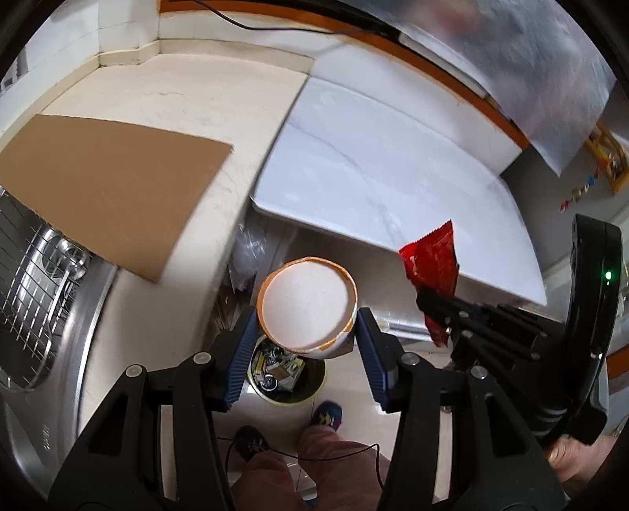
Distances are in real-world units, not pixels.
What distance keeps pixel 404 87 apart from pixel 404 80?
1.7 centimetres

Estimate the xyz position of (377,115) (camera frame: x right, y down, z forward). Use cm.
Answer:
(13.6, -26.4, 40.9)

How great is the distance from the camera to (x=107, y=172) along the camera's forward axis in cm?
18.1

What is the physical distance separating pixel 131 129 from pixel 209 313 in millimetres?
251

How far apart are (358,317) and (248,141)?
0.241m

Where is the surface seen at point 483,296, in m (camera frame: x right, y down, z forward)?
(0.293, 0.076, 0.324)

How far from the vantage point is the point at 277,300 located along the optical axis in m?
0.112

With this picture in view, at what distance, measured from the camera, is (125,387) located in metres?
0.053

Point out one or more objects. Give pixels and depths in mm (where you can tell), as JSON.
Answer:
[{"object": "white board", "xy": [393, 185], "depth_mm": 308}, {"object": "wrapper", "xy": [432, 263], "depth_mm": 183}, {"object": "cardboard sheet", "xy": [106, 189], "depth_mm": 173}, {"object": "round bin", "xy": [293, 400], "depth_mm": 690}, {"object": "paper cup", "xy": [306, 311], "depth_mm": 108}, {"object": "wire rack", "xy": [35, 275]}]

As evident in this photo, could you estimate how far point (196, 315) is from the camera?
16.1 centimetres

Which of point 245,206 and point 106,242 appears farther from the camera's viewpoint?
point 245,206

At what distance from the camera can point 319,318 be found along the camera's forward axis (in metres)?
0.105

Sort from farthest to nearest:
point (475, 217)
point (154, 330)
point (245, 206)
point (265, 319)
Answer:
point (475, 217) > point (245, 206) > point (154, 330) > point (265, 319)

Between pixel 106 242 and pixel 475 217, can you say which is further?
pixel 475 217

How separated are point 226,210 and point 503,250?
468 mm

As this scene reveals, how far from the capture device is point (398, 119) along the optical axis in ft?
1.437

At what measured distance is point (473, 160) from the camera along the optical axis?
1.656 ft

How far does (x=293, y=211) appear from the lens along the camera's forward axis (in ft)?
0.769
